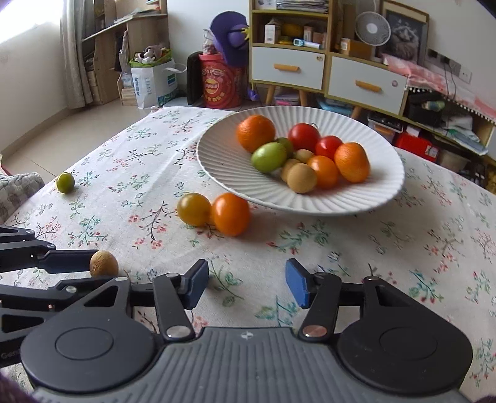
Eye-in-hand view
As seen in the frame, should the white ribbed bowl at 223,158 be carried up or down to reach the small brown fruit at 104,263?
down

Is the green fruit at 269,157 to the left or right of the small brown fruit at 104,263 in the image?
right

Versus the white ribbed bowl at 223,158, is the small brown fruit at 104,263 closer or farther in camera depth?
closer

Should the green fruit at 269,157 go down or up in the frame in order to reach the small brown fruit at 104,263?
down

